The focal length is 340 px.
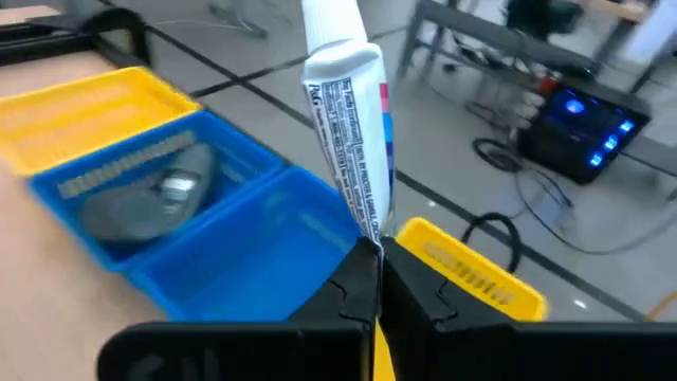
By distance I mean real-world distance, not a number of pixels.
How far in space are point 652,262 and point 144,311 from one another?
217.1cm

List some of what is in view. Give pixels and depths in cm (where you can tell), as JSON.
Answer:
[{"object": "white tube", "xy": [349, 126], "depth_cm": 9.1}, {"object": "grey bottle", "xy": [159, 196]}]

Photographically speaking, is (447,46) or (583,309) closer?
(583,309)

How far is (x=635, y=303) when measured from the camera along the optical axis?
1.44 metres

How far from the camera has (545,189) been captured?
6.289 ft

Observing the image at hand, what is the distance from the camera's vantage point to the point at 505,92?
109.25 inches

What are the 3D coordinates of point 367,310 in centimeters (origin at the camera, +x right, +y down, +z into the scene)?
(0.5, 2.1, 6.1)

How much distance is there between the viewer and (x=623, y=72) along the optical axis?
2348 millimetres

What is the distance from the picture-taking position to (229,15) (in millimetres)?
2867

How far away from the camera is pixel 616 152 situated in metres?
1.86

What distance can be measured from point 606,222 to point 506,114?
3.358 ft

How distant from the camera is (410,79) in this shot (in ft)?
8.76

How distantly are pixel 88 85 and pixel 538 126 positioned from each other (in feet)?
7.33

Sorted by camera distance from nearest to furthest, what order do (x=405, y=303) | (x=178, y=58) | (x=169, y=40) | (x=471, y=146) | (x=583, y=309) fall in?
1. (x=405, y=303)
2. (x=583, y=309)
3. (x=471, y=146)
4. (x=178, y=58)
5. (x=169, y=40)

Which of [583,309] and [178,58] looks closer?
[583,309]

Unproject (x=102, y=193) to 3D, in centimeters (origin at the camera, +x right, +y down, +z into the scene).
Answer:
(-15.7, 0.0, 22.3)

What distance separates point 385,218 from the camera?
0.315ft

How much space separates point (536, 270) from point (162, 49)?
2613 millimetres
